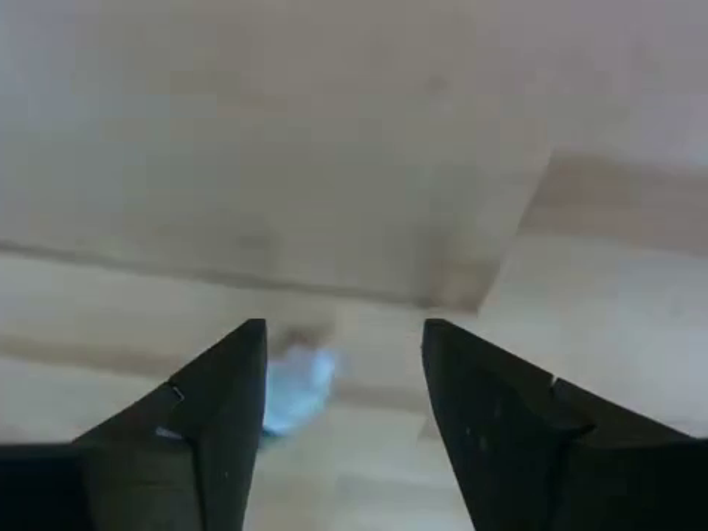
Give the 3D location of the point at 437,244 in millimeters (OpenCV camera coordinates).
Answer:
(17, -4, 101)

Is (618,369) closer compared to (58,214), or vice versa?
(58,214)

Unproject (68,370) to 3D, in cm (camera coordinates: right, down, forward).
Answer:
(-8.6, 3.2, 13.7)

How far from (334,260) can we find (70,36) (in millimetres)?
64

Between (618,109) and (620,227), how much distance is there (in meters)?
0.03

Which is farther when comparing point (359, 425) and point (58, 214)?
point (359, 425)

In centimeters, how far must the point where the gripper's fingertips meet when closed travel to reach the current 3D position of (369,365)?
2.1

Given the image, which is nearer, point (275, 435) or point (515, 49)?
point (515, 49)

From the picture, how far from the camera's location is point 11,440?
0.551ft

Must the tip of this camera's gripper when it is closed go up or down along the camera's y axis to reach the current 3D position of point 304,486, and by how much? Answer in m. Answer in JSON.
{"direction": "down", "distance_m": 0.065}

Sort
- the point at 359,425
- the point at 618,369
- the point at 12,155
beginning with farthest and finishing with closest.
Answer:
the point at 359,425 → the point at 618,369 → the point at 12,155

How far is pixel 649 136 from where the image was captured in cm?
8.5

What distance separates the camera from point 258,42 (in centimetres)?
7.5

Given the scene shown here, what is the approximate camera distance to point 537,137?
0.281 ft

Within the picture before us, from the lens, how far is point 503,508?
0.08 metres

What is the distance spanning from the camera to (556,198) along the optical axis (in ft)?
0.31

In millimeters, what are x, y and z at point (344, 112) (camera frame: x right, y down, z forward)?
(-2, -26, 83)

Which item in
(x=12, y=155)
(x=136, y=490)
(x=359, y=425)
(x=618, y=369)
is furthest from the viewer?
(x=359, y=425)

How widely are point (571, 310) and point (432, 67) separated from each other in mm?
66

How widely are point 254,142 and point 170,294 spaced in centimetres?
4.8

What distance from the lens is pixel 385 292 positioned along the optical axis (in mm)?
111

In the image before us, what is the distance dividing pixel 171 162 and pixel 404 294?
58mm

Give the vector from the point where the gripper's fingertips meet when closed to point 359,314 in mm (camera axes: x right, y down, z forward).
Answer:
(1, -6, 7)

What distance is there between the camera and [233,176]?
9.2cm

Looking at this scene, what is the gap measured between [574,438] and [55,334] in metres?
0.13

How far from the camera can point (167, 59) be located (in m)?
0.08

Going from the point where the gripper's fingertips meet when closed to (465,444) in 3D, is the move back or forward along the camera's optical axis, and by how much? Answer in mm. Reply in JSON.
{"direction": "back", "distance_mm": 18}
